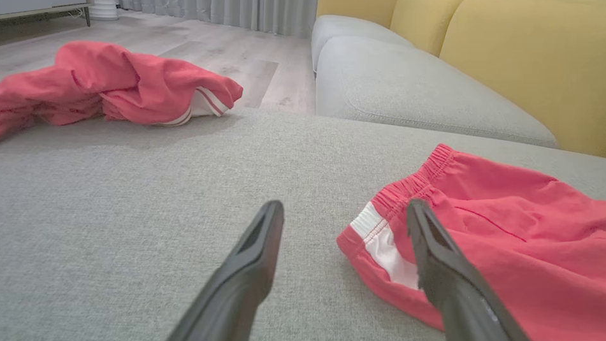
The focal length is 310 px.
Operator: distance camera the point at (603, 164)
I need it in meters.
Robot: 0.451 meters
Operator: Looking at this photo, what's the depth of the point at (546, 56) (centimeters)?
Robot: 81.3 centimeters
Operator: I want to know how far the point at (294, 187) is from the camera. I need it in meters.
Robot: 0.284 meters
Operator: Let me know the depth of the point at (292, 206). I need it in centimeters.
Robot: 26.1 centimeters
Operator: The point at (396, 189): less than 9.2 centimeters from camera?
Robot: No
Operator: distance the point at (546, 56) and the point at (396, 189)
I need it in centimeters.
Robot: 94.9 centimeters
